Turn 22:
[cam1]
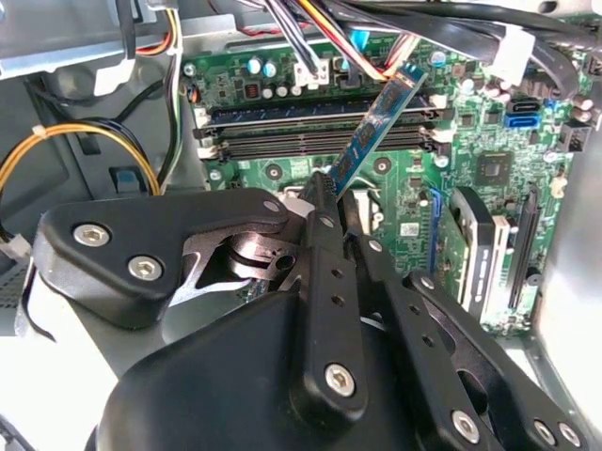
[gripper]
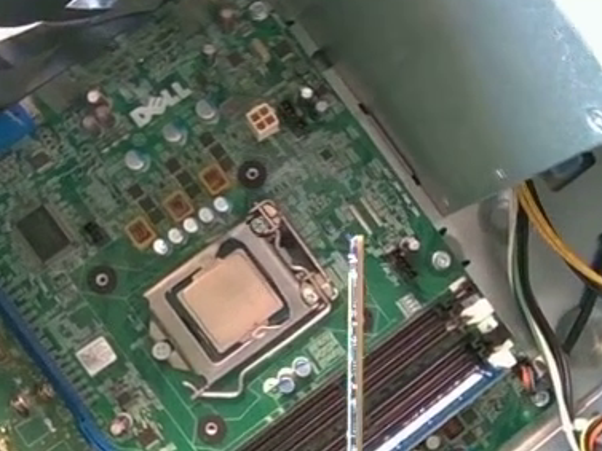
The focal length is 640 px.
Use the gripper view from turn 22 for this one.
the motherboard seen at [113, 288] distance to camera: 26.0 centimetres
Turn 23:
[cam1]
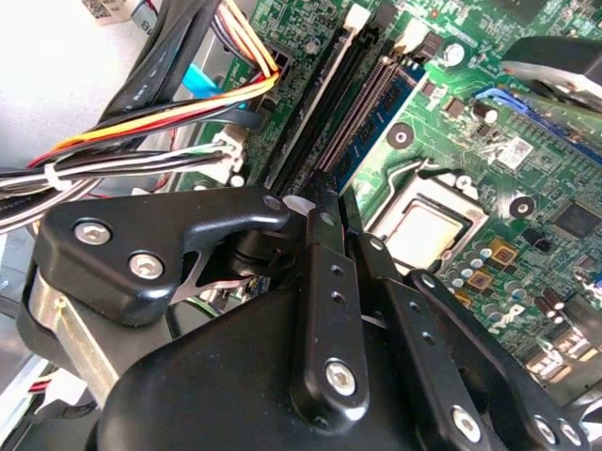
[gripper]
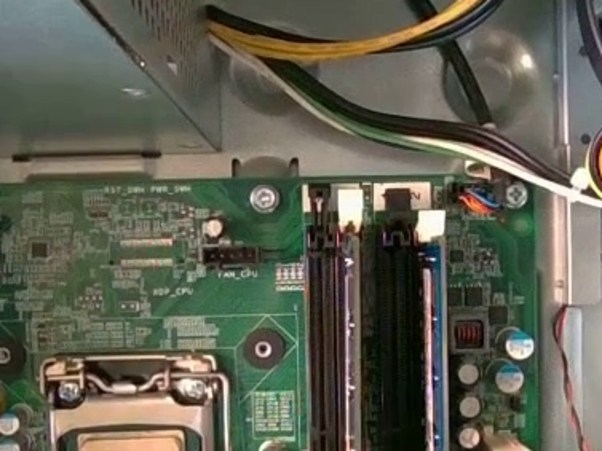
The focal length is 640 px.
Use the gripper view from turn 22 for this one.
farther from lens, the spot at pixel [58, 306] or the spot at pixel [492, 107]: the spot at pixel [58, 306]
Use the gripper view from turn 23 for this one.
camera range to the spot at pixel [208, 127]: 17.0 centimetres
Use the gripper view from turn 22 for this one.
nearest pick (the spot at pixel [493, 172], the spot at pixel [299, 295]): the spot at pixel [493, 172]
